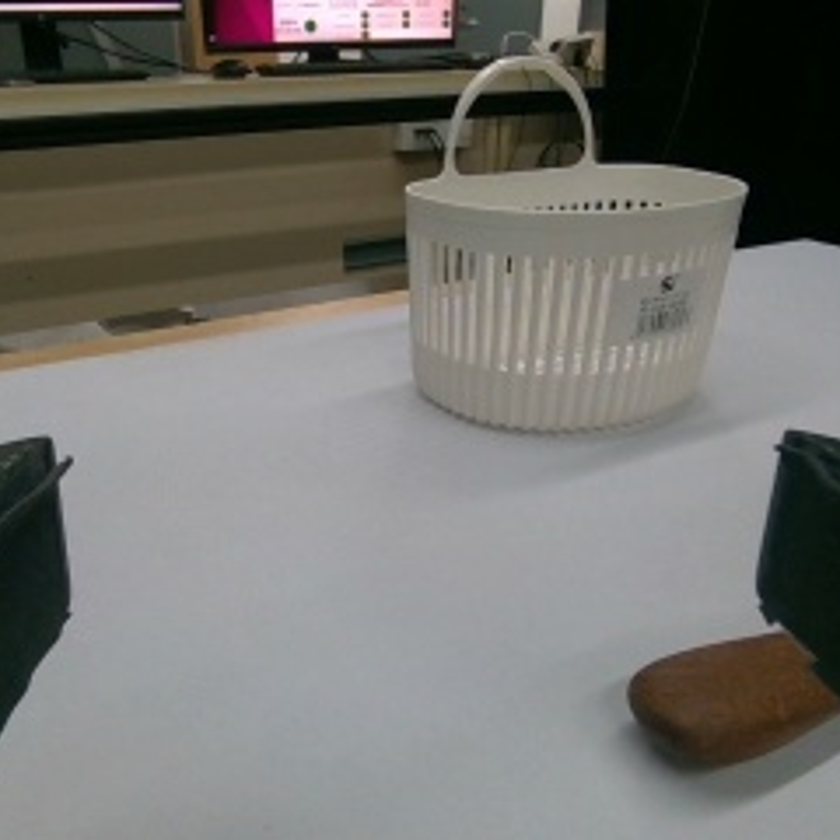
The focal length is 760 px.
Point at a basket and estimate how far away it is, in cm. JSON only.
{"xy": [565, 257], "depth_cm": 30.5}
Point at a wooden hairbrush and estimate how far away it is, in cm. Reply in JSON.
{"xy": [733, 698], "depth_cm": 18.2}
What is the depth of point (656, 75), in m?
1.353
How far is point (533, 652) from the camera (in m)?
0.222
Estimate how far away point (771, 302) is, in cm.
51.2
